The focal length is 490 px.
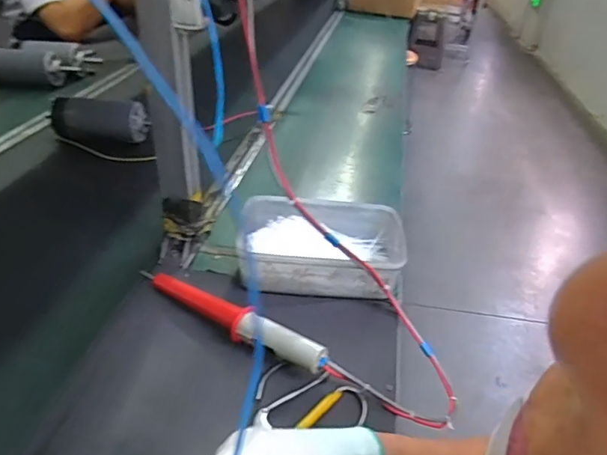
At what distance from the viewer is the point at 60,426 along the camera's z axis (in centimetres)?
49.3

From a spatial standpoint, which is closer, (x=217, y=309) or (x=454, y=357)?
(x=217, y=309)

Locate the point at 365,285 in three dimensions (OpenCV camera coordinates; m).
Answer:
(0.083, 0.076, 0.635)

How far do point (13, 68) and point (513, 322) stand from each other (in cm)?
168.8

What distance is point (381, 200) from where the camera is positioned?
92.2 cm

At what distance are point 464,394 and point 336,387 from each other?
106.8 cm

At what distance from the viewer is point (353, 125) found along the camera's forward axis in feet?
4.097

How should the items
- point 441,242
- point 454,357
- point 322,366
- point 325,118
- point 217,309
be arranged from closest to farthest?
1. point 322,366
2. point 217,309
3. point 325,118
4. point 454,357
5. point 441,242

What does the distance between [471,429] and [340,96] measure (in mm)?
1017

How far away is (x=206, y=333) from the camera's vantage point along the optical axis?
0.592 metres

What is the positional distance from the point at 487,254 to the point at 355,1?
1.499 metres

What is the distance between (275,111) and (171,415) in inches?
34.59

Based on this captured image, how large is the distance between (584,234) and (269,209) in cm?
206.0

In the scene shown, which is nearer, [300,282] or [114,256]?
[300,282]

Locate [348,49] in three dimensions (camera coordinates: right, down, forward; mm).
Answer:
(184, -709, 1949)

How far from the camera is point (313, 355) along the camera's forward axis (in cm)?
52.3

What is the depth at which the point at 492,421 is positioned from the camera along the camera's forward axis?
1.357m

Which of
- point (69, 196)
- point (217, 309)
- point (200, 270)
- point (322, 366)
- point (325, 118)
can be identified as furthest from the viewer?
point (325, 118)

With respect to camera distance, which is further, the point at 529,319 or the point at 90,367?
the point at 529,319

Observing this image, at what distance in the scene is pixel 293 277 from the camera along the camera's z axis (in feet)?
2.069

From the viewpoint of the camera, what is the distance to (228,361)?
0.564m

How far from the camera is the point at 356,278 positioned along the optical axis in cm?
62.8

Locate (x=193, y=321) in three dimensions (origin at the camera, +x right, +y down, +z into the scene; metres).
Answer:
(-0.132, 0.114, 0.604)
